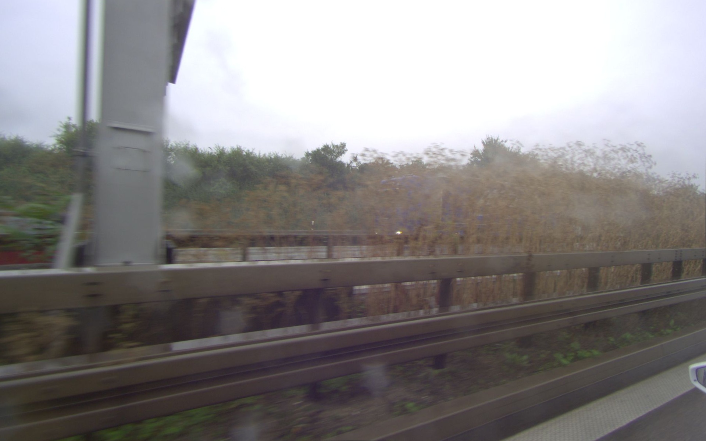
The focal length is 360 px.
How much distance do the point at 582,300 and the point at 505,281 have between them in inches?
41.1

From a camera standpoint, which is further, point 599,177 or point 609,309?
point 599,177

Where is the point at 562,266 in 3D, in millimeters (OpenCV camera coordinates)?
(2475, 501, 4333)

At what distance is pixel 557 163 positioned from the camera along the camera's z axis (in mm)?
5230

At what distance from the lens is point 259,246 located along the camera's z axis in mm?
4996

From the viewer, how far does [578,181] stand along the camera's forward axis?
5000mm

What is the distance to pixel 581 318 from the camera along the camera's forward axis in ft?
12.7

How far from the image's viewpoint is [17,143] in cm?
2247

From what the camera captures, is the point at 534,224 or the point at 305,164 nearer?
the point at 534,224

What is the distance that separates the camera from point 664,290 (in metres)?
4.99

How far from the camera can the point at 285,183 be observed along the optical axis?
15.6 ft

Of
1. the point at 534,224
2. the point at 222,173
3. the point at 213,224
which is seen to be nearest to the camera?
the point at 534,224

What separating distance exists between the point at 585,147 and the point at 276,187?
421 cm

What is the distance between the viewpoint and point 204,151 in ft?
87.5

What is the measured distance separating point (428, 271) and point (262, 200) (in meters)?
2.72

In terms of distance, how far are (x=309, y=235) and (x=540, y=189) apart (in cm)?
310

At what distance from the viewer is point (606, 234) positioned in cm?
491

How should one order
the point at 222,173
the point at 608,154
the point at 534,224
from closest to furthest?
the point at 534,224 < the point at 608,154 < the point at 222,173

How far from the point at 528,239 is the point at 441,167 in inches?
53.1

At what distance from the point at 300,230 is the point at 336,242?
1.70 feet

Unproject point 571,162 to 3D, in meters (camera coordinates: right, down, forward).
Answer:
(3.26, -0.88, 5.47)

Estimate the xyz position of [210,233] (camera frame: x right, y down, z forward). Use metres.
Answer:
(-1.89, 0.13, 4.72)

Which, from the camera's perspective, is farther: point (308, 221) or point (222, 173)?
point (222, 173)
